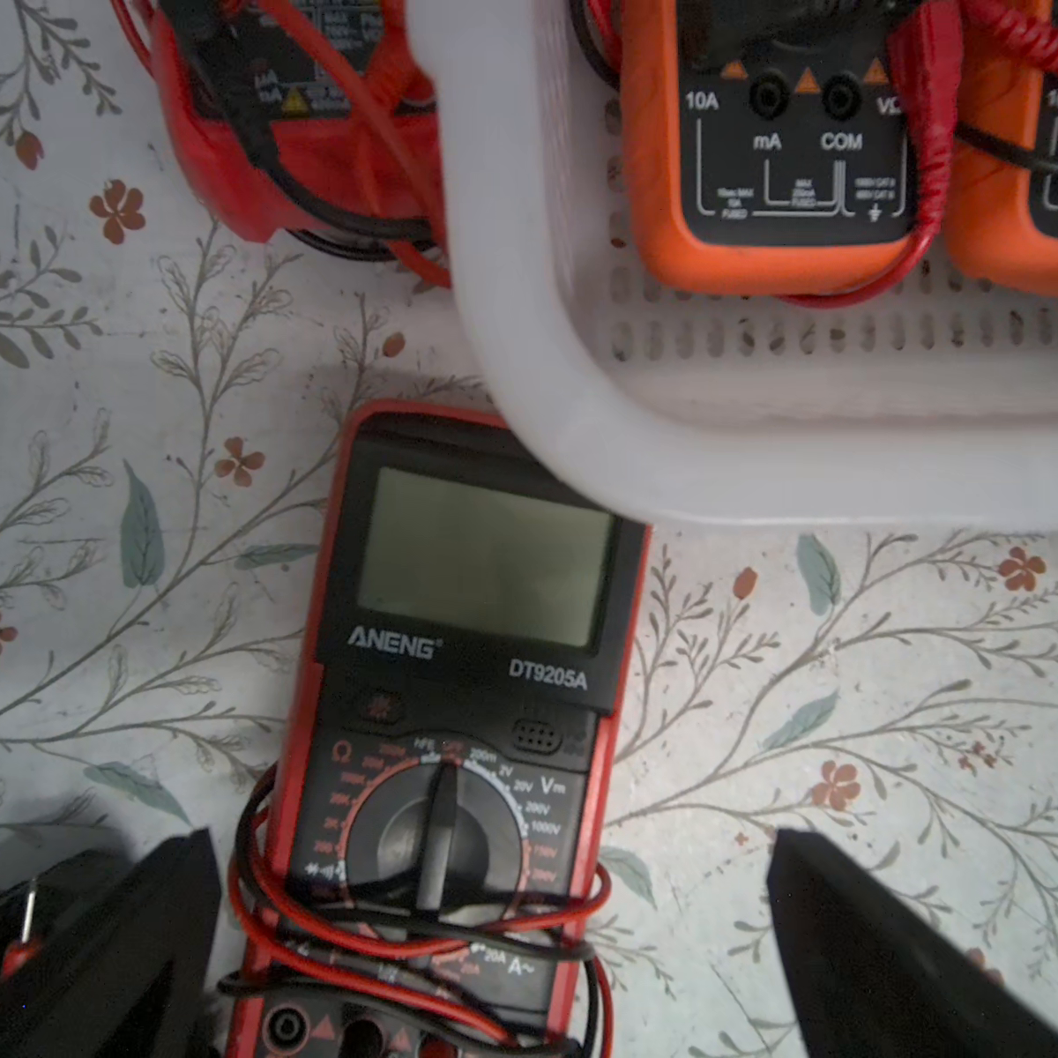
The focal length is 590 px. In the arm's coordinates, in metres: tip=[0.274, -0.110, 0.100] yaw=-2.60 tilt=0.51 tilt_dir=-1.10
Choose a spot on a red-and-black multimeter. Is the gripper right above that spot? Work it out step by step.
Red-and-black multimeter: at (435, 809)
Spot straight below the gripper: (476, 749)
Gap right in the image ≈ -0.010 m
Gap up in the image ≈ -0.013 m
Image right, in the arm's axes = (cos(yaw), sin(yaw)) = (cos(-2.60), sin(-2.60)) = (-0.857, -0.516)
Image up, in the arm's axes = (-sin(yaw), cos(yaw)) = (0.516, -0.857)
Move = gap right × image right + gap up × image up = -0.010 × (-0.857, -0.516) + (-0.013) × (0.516, -0.857) = (0.002, 0.016) m
New position = tip + move = (0.274, -0.110) + (0.002, 0.016) = (0.276, -0.094) m
Distance to move = √(0.002² + 0.016²) = 0.016 m
Lined up (within 0.02 m)? 0.016 < 0.02, so yes
